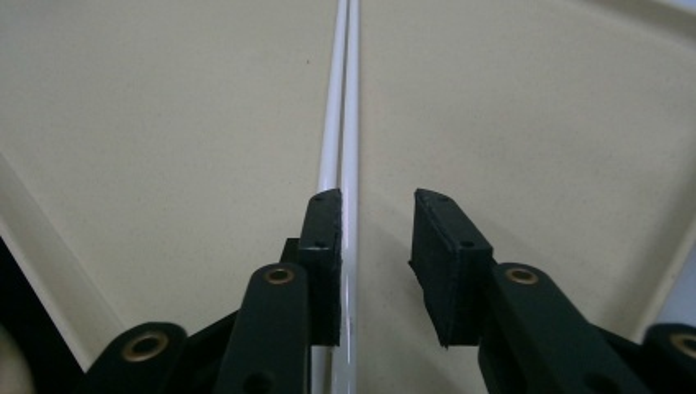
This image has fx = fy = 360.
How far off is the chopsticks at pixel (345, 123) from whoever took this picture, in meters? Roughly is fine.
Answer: From the lens, the chopsticks at pixel (345, 123) is about 0.16 m away.
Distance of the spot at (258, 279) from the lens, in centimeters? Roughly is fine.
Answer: The estimated depth of the spot at (258, 279) from the camera is 7 cm.
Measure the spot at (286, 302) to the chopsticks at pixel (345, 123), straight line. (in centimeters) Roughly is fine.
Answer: distance from the spot at (286, 302) to the chopsticks at pixel (345, 123) is roughly 11 cm
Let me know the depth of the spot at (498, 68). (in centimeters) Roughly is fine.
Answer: The distance between the lens and the spot at (498, 68) is 17 cm.
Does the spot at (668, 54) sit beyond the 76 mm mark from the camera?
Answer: Yes.
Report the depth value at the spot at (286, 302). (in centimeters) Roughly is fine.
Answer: The spot at (286, 302) has a depth from the camera of 6 cm.
